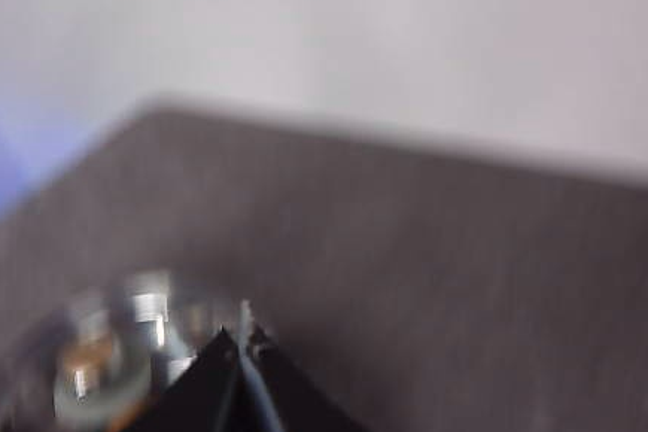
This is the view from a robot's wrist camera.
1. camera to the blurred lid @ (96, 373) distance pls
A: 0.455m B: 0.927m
A: 0.455m
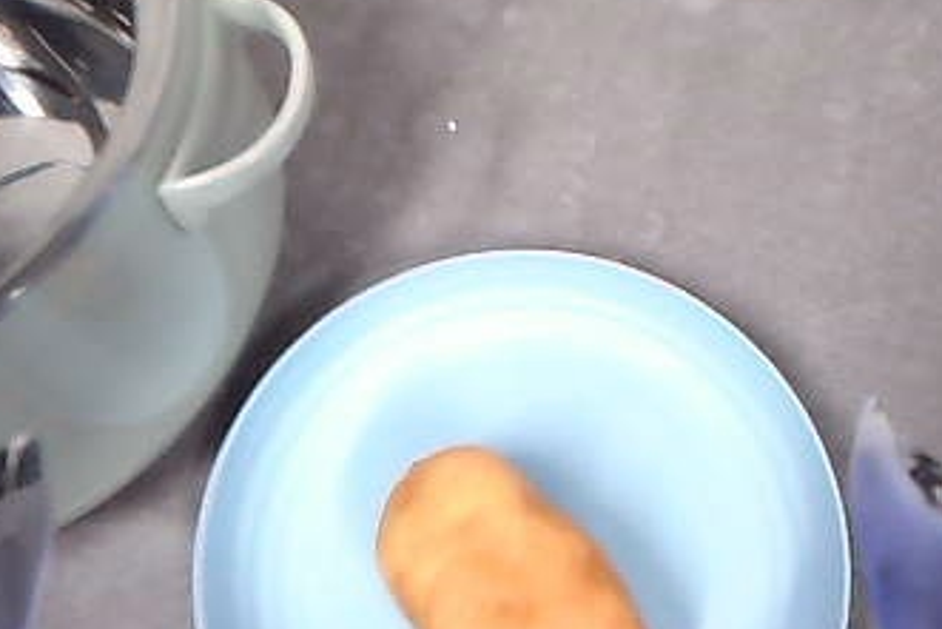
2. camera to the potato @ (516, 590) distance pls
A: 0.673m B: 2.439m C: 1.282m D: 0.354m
D: 0.354m
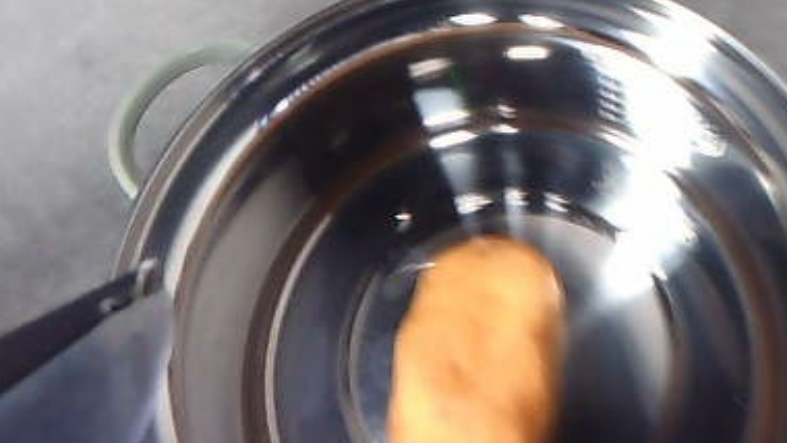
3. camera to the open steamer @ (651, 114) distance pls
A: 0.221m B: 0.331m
B: 0.331m
